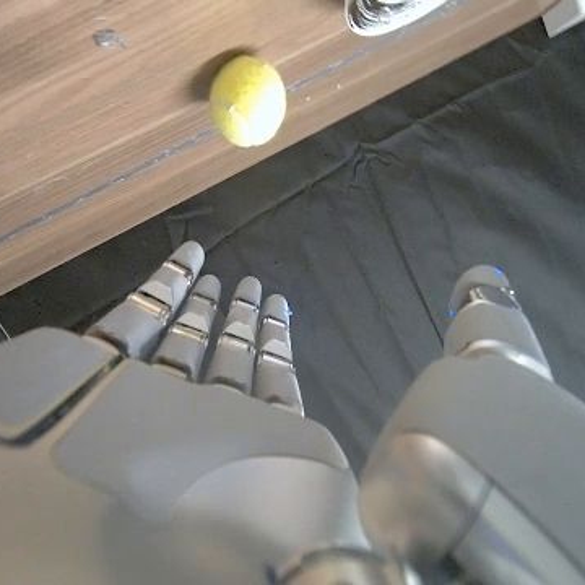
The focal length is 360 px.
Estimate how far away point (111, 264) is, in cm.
67.0
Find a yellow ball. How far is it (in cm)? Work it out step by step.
Position in the image: (246, 95)
Opposite edges: (210, 101), (285, 101)
Span in the image = 285 - 210 = 75 px
Actual span ~ 6.2 cm
Depth = focal length * actual span / span in the image = 360 * 6.2 / 75 = 29.8 cm
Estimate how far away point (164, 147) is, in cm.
39.4
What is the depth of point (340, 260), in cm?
71.5
